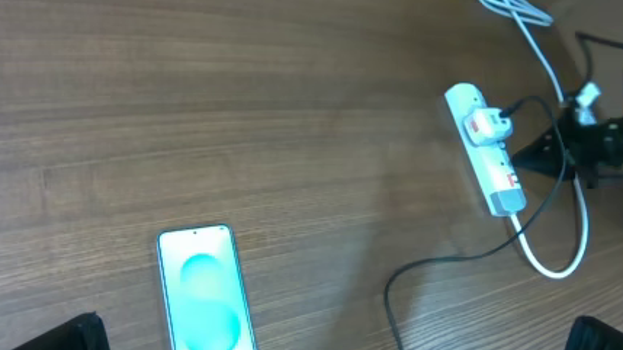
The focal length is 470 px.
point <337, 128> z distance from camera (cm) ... 58.8
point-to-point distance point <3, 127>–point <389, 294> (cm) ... 40.9
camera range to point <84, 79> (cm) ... 47.6
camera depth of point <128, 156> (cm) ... 46.3
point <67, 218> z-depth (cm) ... 41.9
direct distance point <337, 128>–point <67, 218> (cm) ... 31.1
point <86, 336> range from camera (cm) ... 9.0
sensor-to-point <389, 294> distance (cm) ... 52.3
